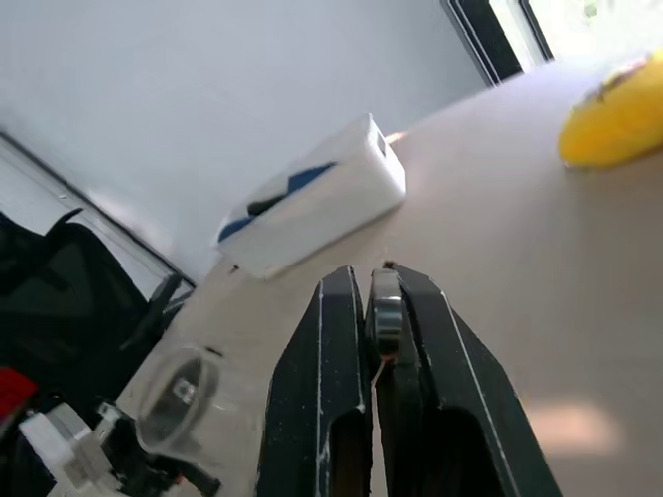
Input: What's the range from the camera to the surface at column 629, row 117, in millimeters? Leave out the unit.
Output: 247
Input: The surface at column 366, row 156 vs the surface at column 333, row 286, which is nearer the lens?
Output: surface at column 333, row 286
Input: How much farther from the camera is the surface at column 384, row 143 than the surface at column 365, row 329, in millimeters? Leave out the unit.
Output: 403
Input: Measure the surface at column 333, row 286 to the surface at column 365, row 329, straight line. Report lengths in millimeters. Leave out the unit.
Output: 15
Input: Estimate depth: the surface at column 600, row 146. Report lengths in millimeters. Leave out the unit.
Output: 267
